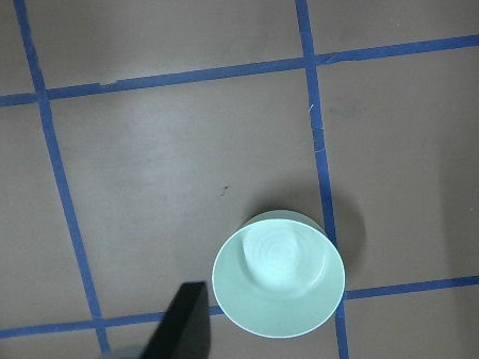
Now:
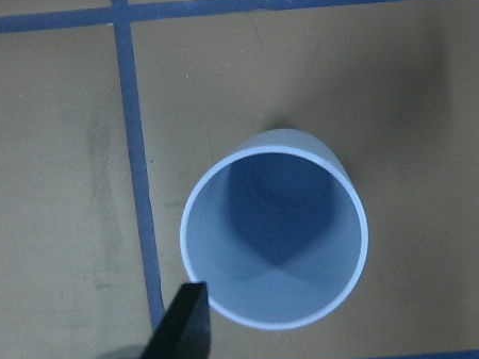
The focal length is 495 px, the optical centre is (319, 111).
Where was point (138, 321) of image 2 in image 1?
[288, 14]
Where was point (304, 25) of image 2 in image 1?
out of view
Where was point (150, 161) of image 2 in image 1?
out of view
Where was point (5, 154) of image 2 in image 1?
out of view
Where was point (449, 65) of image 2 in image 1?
out of view
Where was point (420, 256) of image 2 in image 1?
out of view
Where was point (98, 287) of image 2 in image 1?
out of view
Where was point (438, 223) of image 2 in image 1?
out of view
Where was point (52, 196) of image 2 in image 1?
out of view
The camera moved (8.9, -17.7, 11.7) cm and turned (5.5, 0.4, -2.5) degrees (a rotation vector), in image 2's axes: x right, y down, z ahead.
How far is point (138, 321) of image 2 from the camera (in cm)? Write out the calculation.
In image 1: (288, 14)
Lens distortion: small
Without the rotation = (288, 14) rotated by (-5.5, -0.4, 2.5) degrees = (288, 61)
Shift in y = 61 - 321 = -260 px
Pixels from centre = 61 - 111 = -50 px
Depth = (focal length · move down - pixels from centre · move ahead) / shift = (495 · (-17.7) - (-50) · 11.7) / (-260) = (-8761.5 - (-585)) / (-260) = -8176.5 / (-260) = 31.4 cm
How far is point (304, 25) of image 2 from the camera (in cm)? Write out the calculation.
In image 1: out of view, so can't triangulate
Depth by eye ≈ 29.2 cm
